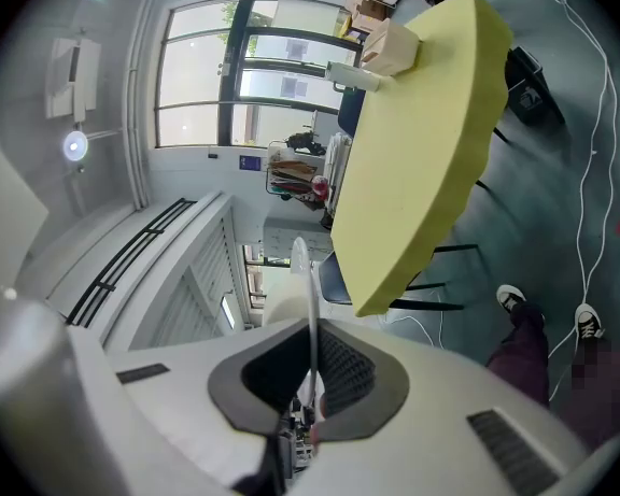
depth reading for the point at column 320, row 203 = 3.21 m
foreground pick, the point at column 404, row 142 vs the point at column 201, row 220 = the point at column 404, row 142
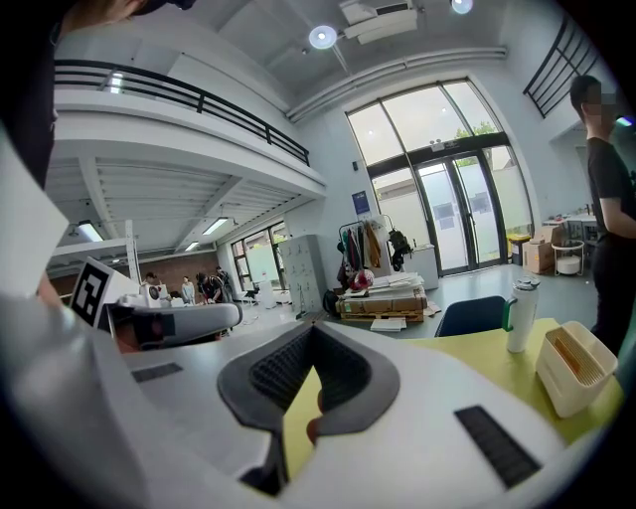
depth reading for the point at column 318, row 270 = 3.39 m
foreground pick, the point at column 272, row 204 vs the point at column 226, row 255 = the point at column 272, row 204
